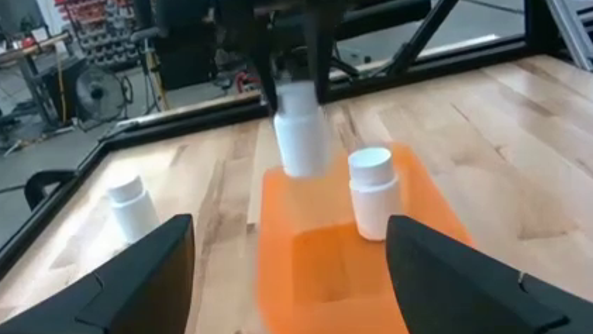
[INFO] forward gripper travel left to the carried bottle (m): 0.246
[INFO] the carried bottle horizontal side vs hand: right
